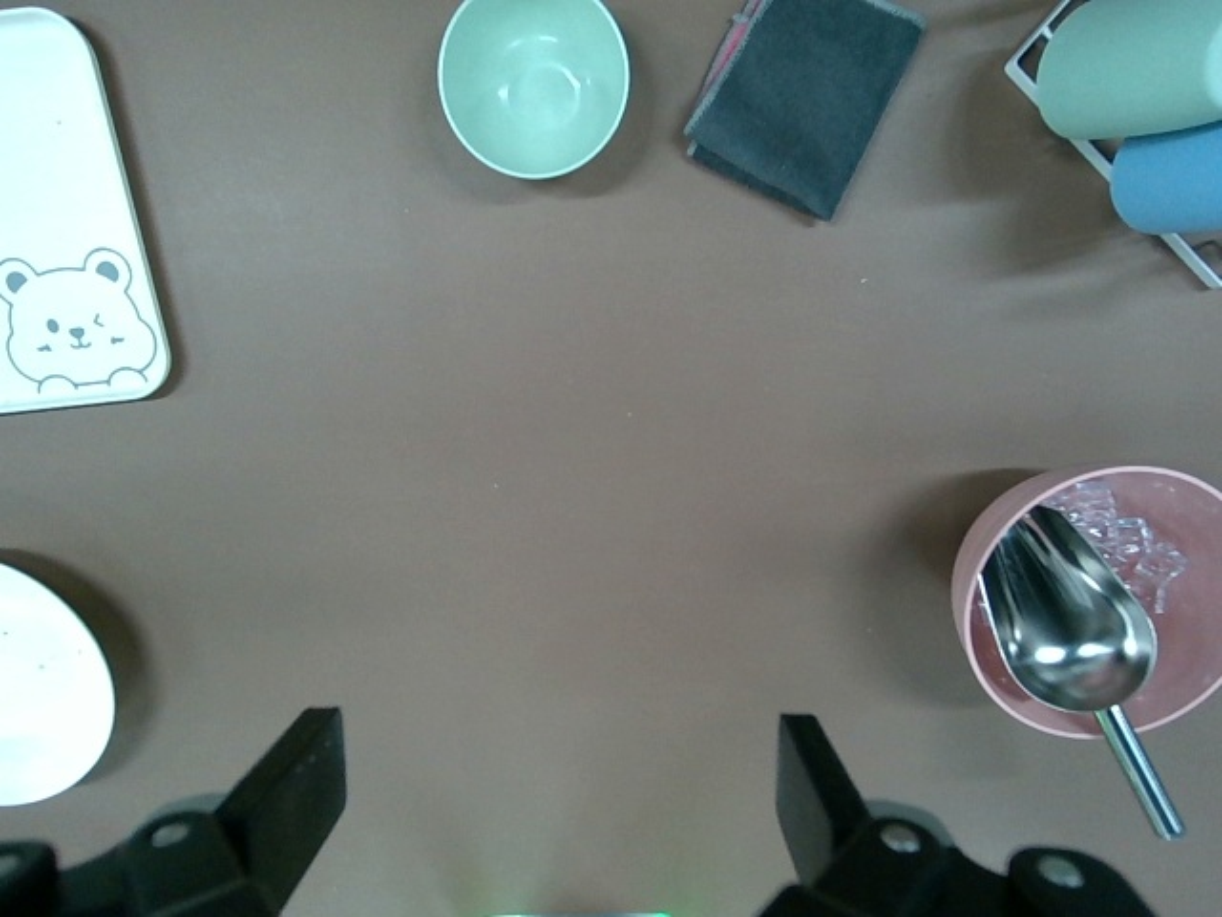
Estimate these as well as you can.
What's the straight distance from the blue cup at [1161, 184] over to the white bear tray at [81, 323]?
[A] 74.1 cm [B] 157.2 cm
A
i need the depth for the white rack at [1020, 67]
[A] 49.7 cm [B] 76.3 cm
A
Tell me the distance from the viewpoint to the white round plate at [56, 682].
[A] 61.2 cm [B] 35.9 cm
A
